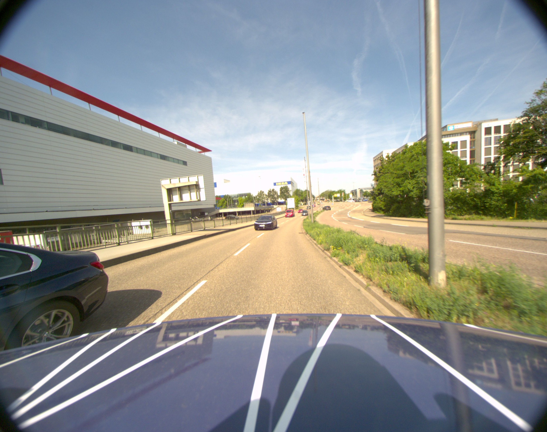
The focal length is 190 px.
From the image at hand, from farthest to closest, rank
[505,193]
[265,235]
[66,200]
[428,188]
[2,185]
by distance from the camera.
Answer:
[66,200]
[2,185]
[505,193]
[265,235]
[428,188]

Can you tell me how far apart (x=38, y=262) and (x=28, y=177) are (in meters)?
48.7

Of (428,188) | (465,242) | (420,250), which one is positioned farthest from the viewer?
(465,242)

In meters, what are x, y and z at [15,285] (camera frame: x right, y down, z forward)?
(-2.74, 0.71, 2.03)

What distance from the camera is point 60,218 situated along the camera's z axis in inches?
1250

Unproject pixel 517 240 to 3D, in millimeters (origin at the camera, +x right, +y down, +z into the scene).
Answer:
(10542, 969, 8349)

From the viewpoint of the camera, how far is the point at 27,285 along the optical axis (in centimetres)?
202

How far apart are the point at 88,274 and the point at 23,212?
47.6m

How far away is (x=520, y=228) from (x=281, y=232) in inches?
610

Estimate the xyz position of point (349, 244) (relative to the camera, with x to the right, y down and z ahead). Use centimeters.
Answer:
(280, 100, 722)

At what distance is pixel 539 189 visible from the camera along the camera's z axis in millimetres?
16170

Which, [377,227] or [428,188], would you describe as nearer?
[428,188]

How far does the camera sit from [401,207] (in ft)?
103

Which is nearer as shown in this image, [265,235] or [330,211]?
[265,235]

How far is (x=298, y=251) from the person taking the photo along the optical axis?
8.85 metres

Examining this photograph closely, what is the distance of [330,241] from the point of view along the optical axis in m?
7.73

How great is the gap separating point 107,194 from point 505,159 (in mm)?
72725

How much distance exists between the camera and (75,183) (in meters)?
37.9

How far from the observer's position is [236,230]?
20234 mm

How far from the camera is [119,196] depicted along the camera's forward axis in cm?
4615

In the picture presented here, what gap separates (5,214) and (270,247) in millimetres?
40008

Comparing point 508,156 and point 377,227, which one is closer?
point 377,227

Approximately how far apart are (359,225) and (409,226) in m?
4.44
